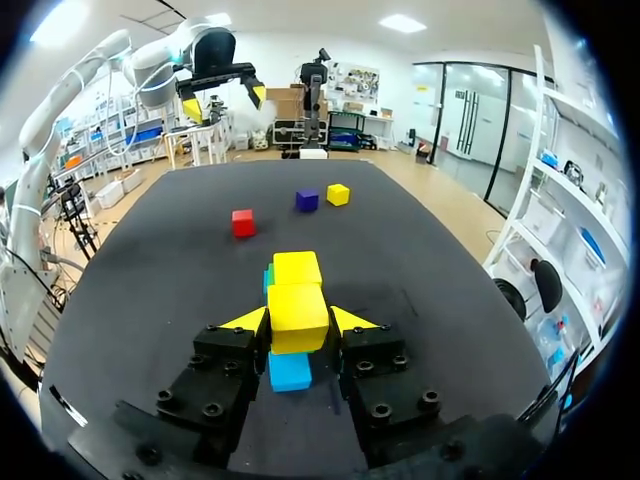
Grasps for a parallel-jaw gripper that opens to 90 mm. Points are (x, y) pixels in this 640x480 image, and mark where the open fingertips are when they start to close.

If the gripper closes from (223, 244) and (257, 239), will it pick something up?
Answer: No

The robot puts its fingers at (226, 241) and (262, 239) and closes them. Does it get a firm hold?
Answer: No

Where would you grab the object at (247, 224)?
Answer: [[227, 229], [261, 225]]

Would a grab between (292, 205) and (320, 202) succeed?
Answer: Yes

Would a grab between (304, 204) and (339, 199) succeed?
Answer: No

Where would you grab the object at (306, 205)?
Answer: [[288, 206], [325, 201]]

